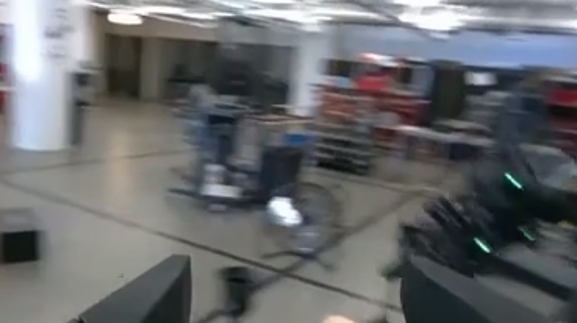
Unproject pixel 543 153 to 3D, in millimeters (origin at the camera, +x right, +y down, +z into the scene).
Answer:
(313, -9, 648)

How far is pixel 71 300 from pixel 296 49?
122.20 inches

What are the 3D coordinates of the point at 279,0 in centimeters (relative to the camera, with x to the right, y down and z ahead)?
(-9.2, -139.3, 448.3)

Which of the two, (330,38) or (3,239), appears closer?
(3,239)

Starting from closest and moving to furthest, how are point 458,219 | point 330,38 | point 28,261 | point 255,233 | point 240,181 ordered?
point 458,219, point 28,261, point 255,233, point 240,181, point 330,38

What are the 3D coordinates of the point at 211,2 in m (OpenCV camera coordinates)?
(-0.685, -1.402, 4.508)

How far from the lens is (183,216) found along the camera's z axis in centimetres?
323.4

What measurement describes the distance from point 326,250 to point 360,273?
302 mm

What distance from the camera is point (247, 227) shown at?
10.520 ft

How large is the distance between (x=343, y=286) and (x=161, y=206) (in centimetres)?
136.9

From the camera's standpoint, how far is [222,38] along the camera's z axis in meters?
4.63

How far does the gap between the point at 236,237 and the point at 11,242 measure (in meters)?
1.25

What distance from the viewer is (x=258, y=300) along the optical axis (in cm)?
241.5

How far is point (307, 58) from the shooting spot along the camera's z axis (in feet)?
15.17

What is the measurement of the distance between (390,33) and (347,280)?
2.59 meters

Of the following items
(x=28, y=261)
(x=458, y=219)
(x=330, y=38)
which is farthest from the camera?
(x=330, y=38)

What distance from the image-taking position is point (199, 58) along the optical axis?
15.403 feet

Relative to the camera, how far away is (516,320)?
0.08 meters

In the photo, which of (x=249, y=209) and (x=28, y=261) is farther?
(x=249, y=209)

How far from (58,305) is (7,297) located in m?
0.24

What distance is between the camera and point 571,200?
25.12 inches

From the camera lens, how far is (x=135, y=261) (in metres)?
2.60

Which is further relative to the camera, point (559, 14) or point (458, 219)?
point (559, 14)
